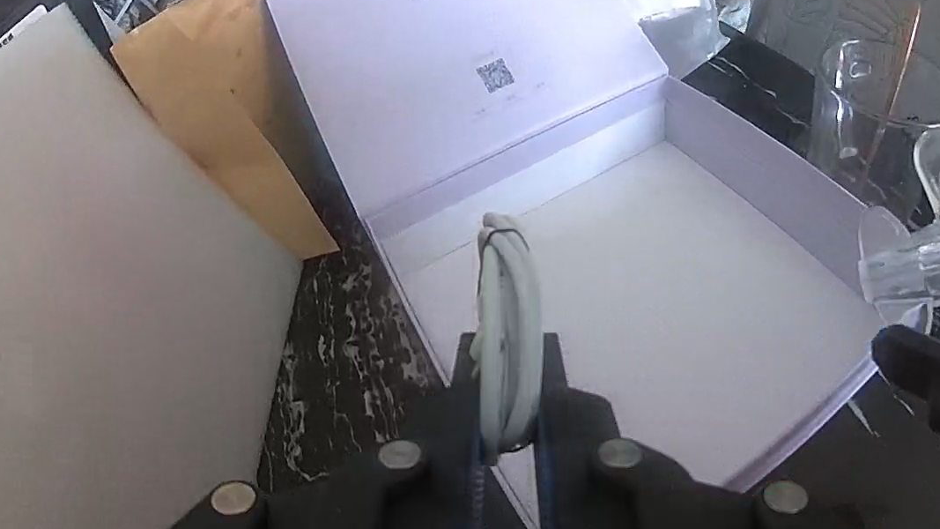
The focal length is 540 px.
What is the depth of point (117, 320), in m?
0.208
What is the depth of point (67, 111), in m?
0.207
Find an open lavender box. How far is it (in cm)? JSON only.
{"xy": [757, 199], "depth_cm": 31.8}
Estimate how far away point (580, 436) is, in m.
0.084
